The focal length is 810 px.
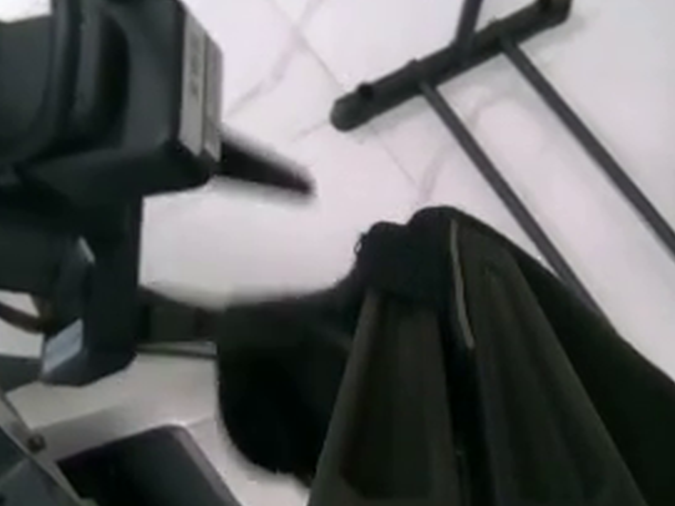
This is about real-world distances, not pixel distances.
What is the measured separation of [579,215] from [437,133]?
0.728 feet

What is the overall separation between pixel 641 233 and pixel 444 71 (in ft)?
1.14

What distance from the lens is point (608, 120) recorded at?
1.13 metres

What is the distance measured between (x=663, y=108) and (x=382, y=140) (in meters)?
0.41

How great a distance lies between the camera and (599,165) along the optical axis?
1100 mm

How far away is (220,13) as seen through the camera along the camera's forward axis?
3.811 ft

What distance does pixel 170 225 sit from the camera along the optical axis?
40.88 inches

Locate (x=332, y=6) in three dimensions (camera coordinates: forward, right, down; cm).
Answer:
(117.8, -0.7, -35.7)

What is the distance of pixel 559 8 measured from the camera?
1164 millimetres

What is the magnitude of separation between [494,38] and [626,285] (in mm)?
392

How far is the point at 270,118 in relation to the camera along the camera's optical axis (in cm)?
110.2

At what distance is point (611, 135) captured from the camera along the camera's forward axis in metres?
1.12

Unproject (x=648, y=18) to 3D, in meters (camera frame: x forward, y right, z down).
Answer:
(1.202, 0.469, -0.353)

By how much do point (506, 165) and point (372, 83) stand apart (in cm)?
21.3

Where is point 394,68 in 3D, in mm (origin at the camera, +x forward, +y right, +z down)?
(1147, 81, -261)

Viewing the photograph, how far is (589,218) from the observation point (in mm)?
1073

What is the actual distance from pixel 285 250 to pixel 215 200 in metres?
0.11

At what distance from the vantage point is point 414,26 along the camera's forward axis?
117.3 cm
